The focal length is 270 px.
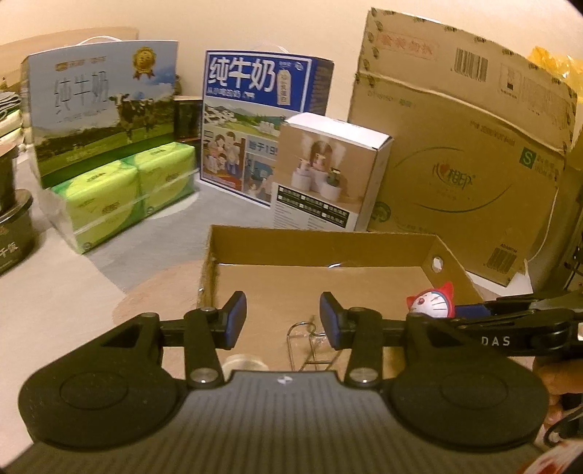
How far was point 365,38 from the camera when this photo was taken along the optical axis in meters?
0.349

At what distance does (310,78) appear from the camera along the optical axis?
0.368 m

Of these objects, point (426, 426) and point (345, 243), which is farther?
point (345, 243)

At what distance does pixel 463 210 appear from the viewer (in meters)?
0.387

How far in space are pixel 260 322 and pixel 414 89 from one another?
0.399 m

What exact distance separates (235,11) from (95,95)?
3.323 ft

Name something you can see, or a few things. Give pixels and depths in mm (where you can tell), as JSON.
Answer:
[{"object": "bent wire holder", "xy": [313, 342]}, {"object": "large brown carton", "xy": [474, 164], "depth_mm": 346}, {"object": "figurine", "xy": [432, 303], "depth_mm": 215}]

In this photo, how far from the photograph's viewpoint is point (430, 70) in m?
0.321

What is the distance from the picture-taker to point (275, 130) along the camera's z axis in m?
0.436

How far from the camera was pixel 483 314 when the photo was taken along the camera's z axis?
19.8 cm

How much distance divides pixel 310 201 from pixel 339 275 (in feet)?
0.363

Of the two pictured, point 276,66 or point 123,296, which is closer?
point 123,296

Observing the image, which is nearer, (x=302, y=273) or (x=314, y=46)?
(x=302, y=273)

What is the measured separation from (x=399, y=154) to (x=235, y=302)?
0.388m

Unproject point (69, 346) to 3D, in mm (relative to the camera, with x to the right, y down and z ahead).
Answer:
(-236, 126, 207)

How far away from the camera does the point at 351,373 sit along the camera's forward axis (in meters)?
0.062

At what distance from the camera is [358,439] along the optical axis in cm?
4.0

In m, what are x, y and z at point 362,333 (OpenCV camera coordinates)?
(0.026, 0.034, 0.083)
